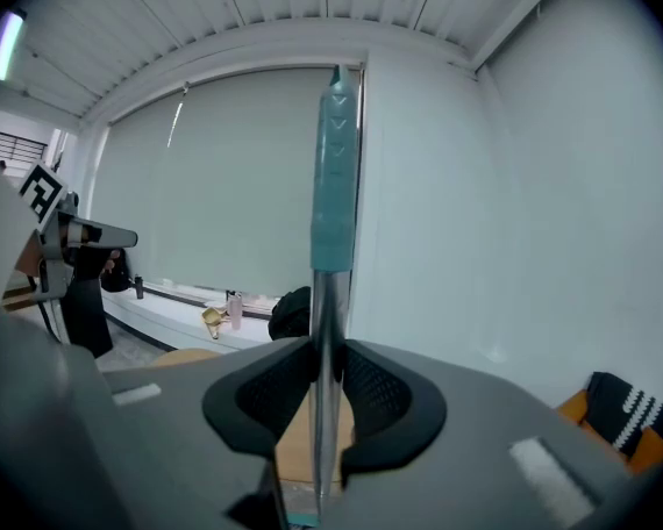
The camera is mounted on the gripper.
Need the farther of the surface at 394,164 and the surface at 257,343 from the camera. the surface at 257,343
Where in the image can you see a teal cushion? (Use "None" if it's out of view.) None
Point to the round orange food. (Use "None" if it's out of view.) None
